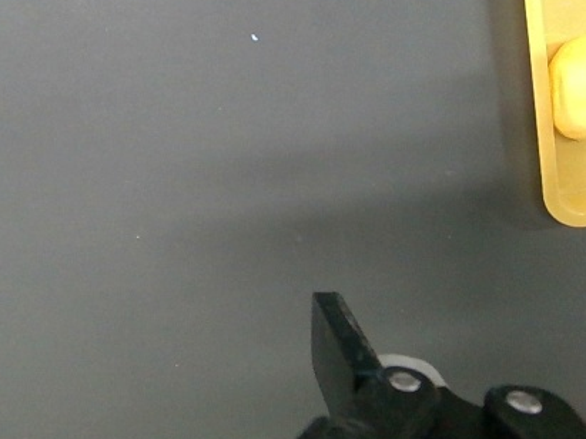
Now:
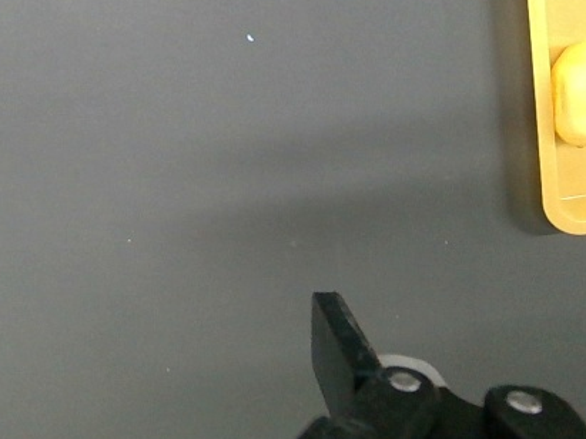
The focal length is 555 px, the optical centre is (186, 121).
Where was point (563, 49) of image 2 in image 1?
[560, 45]
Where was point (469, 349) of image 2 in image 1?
[475, 344]
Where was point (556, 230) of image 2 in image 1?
[558, 223]
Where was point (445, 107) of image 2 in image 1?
[446, 103]
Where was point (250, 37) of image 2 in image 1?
[254, 37]
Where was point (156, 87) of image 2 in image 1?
[163, 86]
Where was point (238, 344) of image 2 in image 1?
[246, 340]
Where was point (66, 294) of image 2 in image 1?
[75, 292]
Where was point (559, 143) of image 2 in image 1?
[558, 136]
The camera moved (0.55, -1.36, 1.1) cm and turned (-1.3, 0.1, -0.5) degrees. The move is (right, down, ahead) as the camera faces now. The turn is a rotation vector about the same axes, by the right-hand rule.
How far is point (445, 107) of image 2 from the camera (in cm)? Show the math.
In image 1: (446, 103)
Lens distortion: small
With the camera's turn undone = (446, 103) rotated by (1.3, -0.1, 0.5) degrees = (445, 93)
Shift in y = 93 - 107 = -14 px
Pixels from centre = 93 - 121 = -28 px
Depth = (focal length * move down - pixels from centre * move ahead) / shift = (555 * (-1.36) - (-28) * 1.1) / (-14) = (-754.8 - (-30.8)) / (-14) = -724 / (-14) = 51.7 cm
